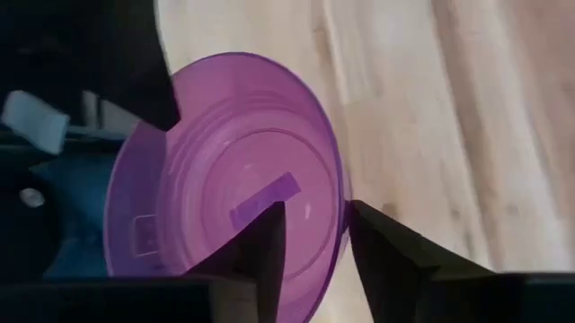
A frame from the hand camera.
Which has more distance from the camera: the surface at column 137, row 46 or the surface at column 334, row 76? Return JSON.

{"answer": "surface at column 334, row 76"}

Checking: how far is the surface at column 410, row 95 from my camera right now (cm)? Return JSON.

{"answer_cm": 24.4}

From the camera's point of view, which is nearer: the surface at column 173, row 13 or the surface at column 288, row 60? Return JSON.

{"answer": "surface at column 288, row 60"}

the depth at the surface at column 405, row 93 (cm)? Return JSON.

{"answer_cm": 24.6}

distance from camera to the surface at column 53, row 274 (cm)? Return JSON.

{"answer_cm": 63.7}

